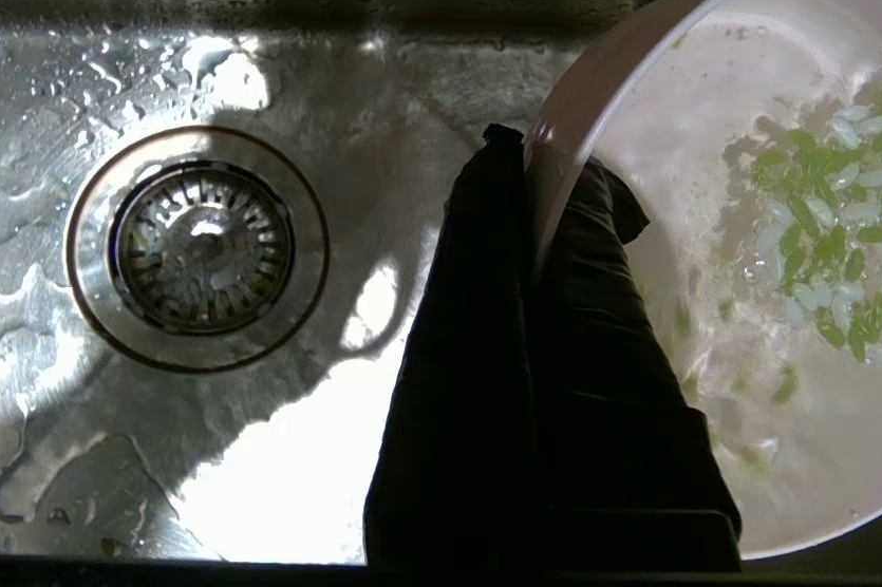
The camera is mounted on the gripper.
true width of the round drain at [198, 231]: 11.6 cm
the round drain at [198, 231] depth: 32.3 cm
